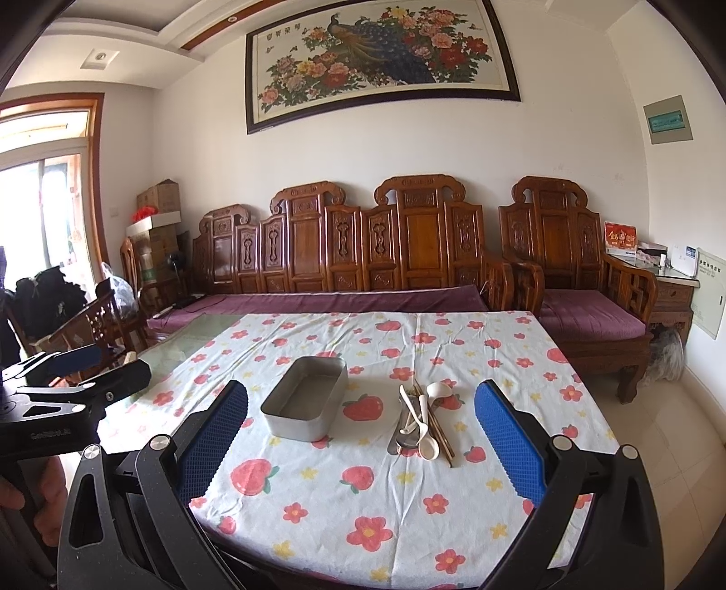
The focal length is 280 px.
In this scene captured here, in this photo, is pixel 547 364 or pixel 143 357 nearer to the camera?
pixel 547 364

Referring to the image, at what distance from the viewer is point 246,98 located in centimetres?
146.9

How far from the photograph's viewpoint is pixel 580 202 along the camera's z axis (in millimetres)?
1181

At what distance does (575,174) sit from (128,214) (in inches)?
131.44

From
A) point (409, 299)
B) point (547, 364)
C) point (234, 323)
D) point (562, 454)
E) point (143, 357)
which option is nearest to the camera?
point (562, 454)

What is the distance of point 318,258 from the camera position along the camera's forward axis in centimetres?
165.7

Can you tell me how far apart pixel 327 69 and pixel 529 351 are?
1874 millimetres

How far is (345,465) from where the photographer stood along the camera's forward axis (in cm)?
38.8

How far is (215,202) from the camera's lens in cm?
181.8

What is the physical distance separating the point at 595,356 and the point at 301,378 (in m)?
1.10

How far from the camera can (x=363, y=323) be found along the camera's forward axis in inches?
35.32

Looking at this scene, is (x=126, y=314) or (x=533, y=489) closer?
(x=533, y=489)

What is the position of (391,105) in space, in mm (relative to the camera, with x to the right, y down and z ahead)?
(180, -1183, 1335)

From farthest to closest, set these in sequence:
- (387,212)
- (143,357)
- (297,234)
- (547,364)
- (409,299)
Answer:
(297,234) > (387,212) > (409,299) > (143,357) > (547,364)

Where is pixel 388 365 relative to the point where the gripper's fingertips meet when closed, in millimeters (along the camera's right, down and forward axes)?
(64, 103, 525)

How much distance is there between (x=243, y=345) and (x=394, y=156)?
129.9 cm

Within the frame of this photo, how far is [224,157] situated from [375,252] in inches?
53.33

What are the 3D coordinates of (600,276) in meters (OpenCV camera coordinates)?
(1.397, -0.176, 1.182)

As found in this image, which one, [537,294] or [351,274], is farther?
[351,274]

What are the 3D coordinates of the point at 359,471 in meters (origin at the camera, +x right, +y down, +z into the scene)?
(-0.003, 0.252, 0.374)

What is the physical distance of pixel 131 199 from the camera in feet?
5.60

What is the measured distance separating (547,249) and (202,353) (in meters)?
1.70

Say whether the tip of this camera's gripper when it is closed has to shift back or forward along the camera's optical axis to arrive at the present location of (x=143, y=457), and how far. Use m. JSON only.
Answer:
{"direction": "back", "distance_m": 0.073}

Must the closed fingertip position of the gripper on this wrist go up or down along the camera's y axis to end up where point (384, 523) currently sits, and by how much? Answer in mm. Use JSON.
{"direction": "down", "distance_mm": 246}

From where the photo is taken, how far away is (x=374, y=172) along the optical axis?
1505 mm

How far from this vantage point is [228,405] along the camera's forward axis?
0.317 feet

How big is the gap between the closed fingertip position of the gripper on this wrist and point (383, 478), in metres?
0.32
